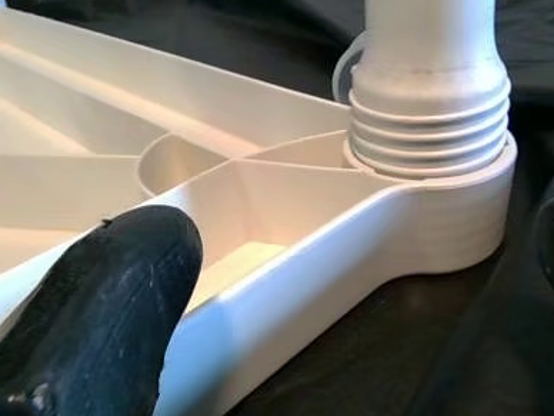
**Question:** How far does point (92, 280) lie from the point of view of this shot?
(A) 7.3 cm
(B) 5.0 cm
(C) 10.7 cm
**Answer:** (A) 7.3 cm

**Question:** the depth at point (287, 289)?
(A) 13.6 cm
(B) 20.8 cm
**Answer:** (A) 13.6 cm

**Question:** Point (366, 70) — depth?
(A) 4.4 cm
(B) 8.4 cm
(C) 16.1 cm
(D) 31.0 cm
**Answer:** (C) 16.1 cm

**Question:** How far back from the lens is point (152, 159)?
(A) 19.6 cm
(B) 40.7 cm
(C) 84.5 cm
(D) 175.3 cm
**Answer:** (A) 19.6 cm

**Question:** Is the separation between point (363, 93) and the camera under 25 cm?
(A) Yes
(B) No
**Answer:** (A) Yes

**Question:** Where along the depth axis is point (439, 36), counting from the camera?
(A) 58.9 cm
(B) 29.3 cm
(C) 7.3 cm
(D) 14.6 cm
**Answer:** (D) 14.6 cm

